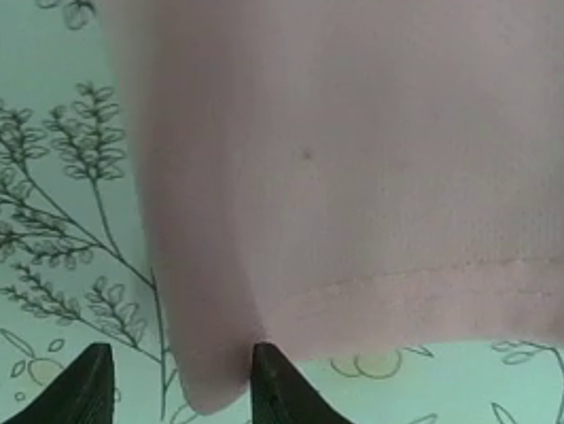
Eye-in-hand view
**Is the point at (393, 28) located more distant from the camera compared to the point at (278, 289)? (yes/no)**
No

**Is the point at (3, 145) located more distant from the camera compared to the point at (54, 355)? (yes/no)**
No

**Need depth of the point at (215, 348) from the camera.**
Around 0.156 meters

**How much distance separates the camera from the point at (350, 295)?**
Around 0.150 meters

